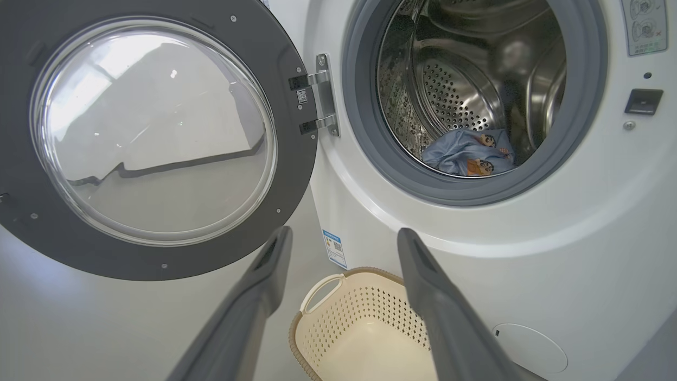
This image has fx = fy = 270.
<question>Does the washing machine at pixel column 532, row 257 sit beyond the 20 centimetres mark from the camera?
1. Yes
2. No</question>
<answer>1</answer>
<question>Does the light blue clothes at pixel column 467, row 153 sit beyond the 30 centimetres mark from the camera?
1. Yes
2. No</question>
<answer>1</answer>
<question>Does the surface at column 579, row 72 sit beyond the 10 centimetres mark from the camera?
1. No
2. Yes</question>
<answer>2</answer>
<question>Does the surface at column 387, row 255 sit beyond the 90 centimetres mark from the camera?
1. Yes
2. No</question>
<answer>2</answer>
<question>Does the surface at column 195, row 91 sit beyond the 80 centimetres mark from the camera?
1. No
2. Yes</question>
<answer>1</answer>
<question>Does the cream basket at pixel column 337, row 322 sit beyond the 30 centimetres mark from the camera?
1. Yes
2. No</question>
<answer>1</answer>
